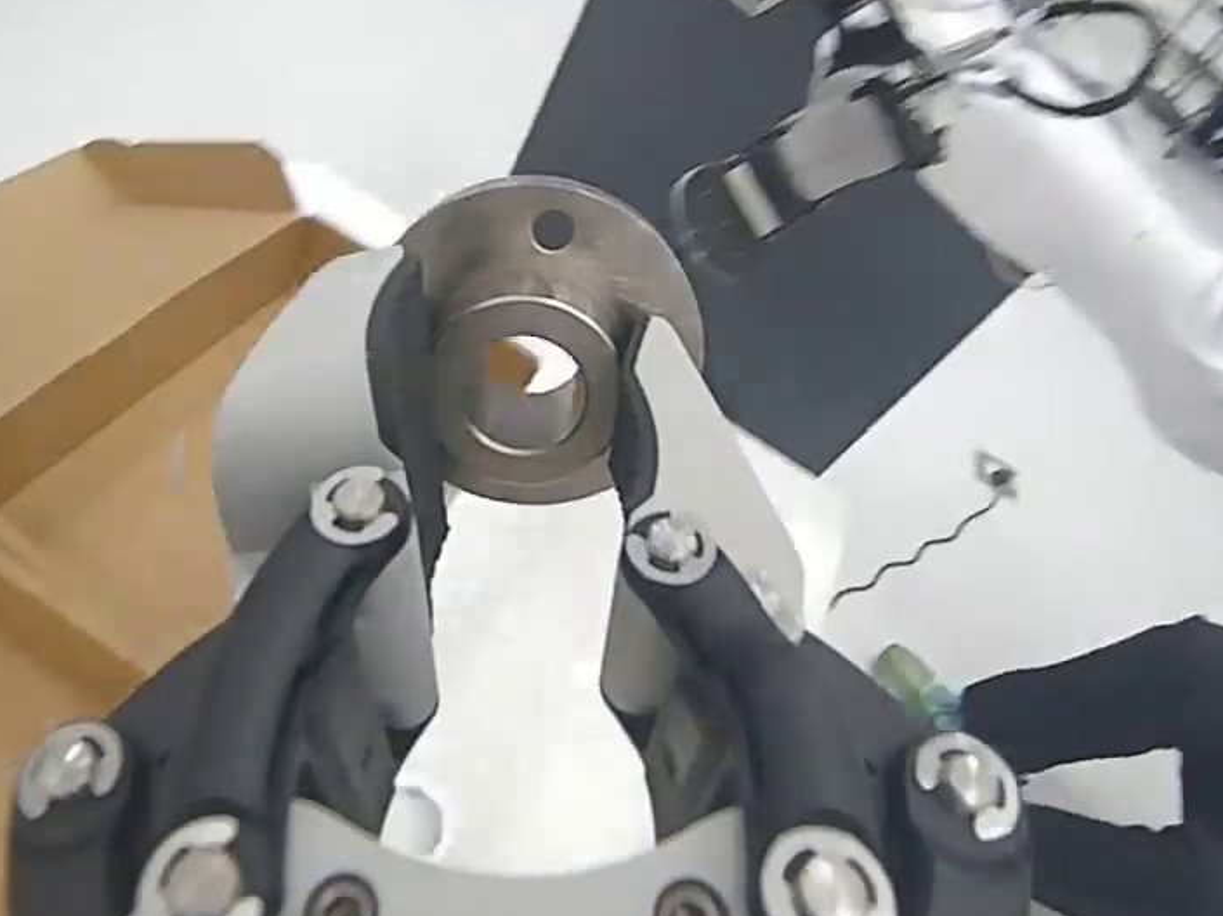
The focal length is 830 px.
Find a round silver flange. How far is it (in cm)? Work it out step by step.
Position in the image: (517, 261)
Opposite edges: (534, 177), (588, 495)
Size in pixels = sqrt((588 - 534)^2 + (495 - 177)^2) = 323 px
Physical size ≈ 5.3 cm
Distance from the camera = focal length * physical size / size in pixels = 830 * 5.3 / 323 = 13.6 cm
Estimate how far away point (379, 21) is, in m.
2.511
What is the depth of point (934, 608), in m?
1.661
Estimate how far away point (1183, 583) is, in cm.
206.2
